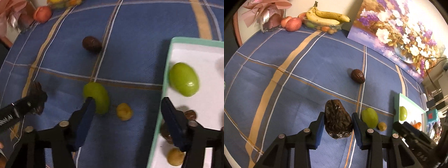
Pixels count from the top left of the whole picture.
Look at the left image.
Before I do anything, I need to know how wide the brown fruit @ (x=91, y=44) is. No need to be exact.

around 31 millimeters

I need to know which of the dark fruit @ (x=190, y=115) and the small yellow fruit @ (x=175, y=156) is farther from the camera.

the dark fruit

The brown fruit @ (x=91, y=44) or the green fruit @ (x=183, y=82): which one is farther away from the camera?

the brown fruit

